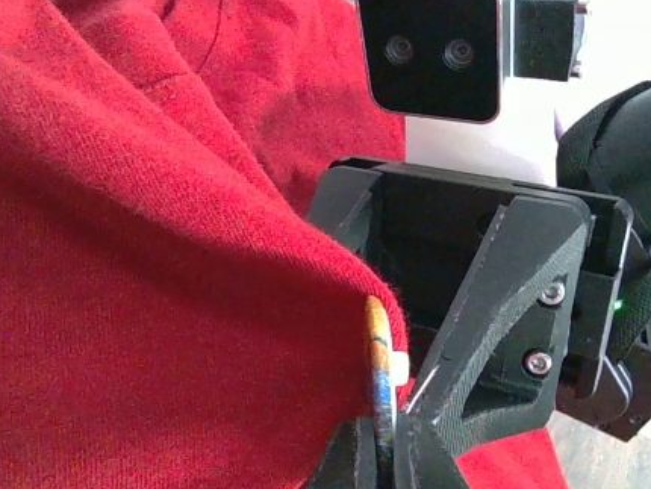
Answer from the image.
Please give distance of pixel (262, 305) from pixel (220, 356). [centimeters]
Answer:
around 2.0 cm
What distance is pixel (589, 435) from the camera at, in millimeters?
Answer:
around 470 mm
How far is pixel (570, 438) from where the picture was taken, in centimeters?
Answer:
around 42.9 cm
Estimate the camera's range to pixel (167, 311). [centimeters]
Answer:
around 15.2 cm
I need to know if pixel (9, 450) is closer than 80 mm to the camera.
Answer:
no
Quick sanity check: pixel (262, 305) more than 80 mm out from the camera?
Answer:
yes
